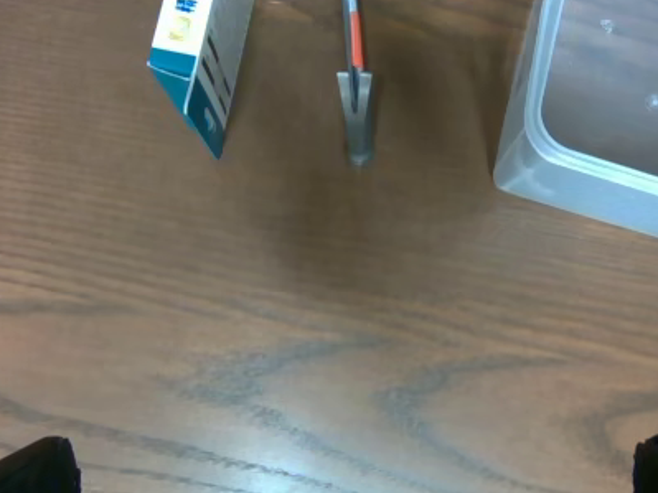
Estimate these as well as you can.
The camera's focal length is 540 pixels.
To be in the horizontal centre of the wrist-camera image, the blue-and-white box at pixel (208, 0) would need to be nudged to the right.
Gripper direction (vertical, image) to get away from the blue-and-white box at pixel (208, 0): down.
